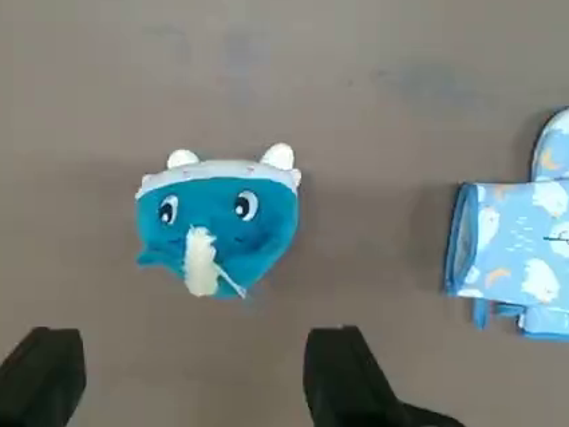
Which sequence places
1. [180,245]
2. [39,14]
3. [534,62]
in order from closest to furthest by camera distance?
1. [180,245]
2. [39,14]
3. [534,62]

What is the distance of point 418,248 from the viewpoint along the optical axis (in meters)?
0.61

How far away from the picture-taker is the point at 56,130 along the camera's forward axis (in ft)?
1.79

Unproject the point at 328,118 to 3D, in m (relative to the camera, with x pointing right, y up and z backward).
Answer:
(0.047, 0.104, -0.565)

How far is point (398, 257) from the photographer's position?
1.989ft

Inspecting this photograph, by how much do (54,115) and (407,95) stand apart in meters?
0.39

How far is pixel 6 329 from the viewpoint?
23.32 inches

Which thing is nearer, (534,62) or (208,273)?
(208,273)

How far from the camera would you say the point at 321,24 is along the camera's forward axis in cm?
54.3

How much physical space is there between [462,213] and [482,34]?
0.19m

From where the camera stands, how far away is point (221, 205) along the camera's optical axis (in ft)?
1.30

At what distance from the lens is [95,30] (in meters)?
0.53

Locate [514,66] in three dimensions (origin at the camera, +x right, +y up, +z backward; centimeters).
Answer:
(24.5, 15.8, -56.8)

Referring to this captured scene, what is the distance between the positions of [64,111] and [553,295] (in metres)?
0.56

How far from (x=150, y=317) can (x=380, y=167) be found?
0.31m

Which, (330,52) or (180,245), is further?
(330,52)

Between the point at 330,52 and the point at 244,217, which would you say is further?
the point at 330,52

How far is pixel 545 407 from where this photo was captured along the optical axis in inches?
25.95

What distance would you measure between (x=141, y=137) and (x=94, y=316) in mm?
219

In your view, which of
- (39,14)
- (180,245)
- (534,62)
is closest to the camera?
(180,245)

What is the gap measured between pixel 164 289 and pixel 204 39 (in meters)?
0.28

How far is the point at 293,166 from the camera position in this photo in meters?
0.57

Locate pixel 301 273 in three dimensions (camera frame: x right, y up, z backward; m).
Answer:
(0.018, -0.068, -0.603)
